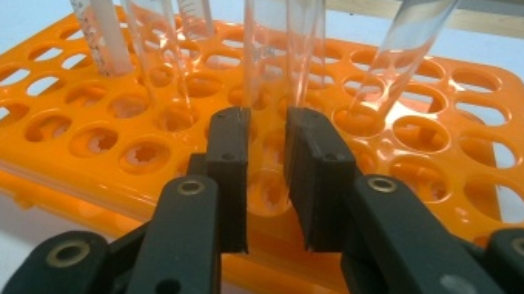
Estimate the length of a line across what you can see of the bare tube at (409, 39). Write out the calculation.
True size: about 1.2 cm
Endpoints: (390, 27), (427, 50)
Size in pixels = sqrt((427 - 390)^2 + (50 - 27)^2) = 44 px
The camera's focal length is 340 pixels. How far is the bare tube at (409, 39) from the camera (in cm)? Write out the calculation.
Distance = focal length * true size / size in pixels = 340 * 1.2 / 44 = 9.3 cm
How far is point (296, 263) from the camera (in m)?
0.084
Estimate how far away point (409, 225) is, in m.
0.061
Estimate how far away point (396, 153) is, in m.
0.101
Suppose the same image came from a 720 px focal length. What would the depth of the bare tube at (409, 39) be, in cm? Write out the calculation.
Distance = focal length * true size / size in pixels = 720 * 1.2 / 44 = 19.6 cm
